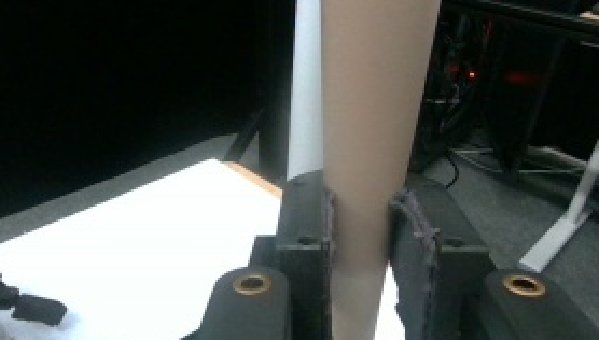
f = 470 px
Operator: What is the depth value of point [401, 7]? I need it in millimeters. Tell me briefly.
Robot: The estimated depth of point [401, 7] from the camera is 72 millimeters.
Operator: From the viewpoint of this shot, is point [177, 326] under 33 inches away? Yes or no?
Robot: Yes
